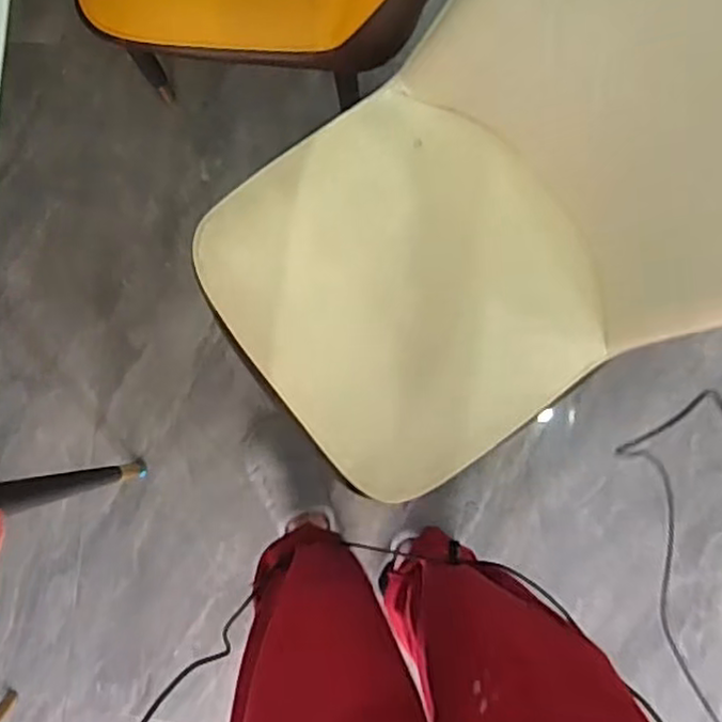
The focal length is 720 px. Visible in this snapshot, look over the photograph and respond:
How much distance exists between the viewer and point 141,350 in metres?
1.241

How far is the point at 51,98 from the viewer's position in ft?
4.058

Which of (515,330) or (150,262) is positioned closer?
(515,330)

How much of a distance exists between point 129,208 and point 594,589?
100.1cm

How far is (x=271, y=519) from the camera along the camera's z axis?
1.247m

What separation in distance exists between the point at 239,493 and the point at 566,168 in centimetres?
76.2

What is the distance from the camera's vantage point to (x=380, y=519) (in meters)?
1.284

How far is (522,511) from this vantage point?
1.298m

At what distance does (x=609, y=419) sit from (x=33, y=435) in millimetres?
984

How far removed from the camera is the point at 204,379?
4.134ft

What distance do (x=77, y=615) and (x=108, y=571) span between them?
96 mm

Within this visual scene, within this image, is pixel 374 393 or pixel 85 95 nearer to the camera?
pixel 374 393

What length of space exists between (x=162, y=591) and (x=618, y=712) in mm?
830

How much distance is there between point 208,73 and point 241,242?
1.761 feet

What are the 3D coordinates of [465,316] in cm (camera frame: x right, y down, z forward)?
(10.5, -5.3, 81.8)

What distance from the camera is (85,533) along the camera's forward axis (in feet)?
4.103

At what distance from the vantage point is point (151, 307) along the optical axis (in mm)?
1233

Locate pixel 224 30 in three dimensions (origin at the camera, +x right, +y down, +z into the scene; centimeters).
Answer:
(-15.9, -38.3, 78.2)

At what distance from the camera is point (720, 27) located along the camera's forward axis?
1.615ft

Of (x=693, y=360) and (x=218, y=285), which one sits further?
(x=693, y=360)

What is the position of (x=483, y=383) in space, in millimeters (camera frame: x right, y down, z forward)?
(123, 20, 821)
